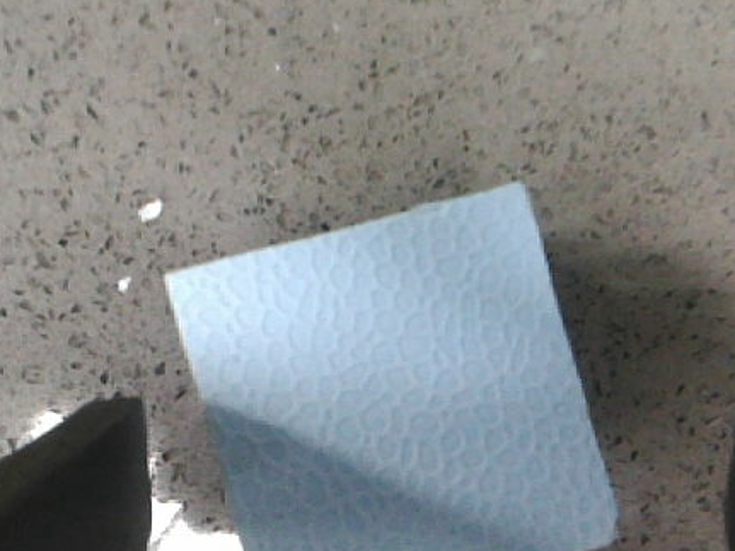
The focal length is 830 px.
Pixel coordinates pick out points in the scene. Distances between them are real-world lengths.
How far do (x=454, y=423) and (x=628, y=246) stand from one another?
86 millimetres

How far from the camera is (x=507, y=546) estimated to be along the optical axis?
131mm

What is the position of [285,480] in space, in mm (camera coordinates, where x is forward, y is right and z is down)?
(131, -12, 31)

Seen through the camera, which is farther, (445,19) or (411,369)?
(445,19)

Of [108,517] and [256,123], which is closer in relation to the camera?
[108,517]

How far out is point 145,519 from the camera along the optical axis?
10.2 cm

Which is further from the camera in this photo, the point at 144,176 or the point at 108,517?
the point at 144,176

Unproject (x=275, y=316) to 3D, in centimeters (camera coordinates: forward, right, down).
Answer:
(13.3, -1.4, 0.6)

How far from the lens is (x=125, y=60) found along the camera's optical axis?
7.77 inches

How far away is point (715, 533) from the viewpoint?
19.1cm

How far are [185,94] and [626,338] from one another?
11.8 centimetres

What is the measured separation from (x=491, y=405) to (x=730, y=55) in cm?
12.3

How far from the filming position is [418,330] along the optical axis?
13.3cm

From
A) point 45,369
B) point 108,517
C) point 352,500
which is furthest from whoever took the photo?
point 45,369

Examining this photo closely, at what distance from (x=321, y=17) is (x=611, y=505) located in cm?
12.9

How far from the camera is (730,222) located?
19.7 centimetres

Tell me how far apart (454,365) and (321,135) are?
0.272ft

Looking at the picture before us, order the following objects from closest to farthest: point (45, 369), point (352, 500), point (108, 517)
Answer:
point (108, 517) < point (352, 500) < point (45, 369)

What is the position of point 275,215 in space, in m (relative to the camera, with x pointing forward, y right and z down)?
(0.195, -0.021, -0.014)

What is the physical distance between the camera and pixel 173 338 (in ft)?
0.633

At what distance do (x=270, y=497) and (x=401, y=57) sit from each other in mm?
112

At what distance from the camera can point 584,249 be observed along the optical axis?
0.196 m

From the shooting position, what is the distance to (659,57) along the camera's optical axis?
200mm
